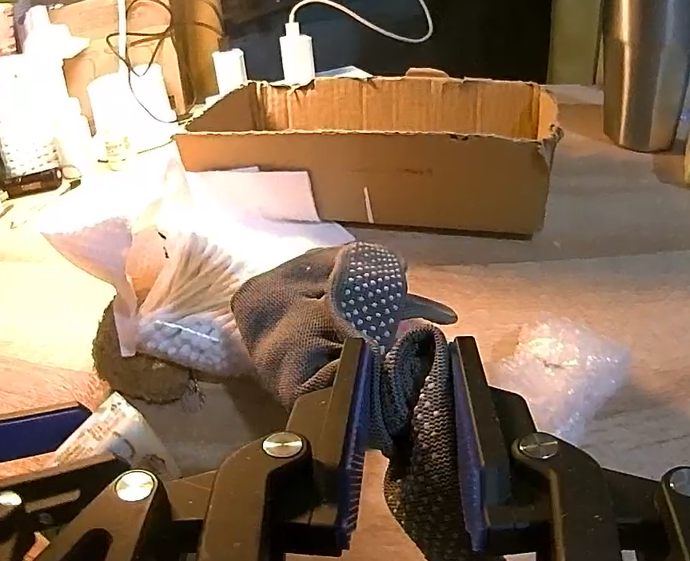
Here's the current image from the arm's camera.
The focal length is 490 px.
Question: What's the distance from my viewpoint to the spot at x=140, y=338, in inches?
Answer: It's about 8.3 in away.

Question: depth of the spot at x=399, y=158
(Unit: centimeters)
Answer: Roughly 27.8 cm.

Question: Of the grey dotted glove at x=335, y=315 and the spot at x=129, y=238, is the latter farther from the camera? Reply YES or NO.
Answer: YES

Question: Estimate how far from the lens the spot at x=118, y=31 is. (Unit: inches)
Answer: It's roughly 19.0 in from the lens.

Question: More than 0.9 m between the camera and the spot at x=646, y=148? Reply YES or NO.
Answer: NO

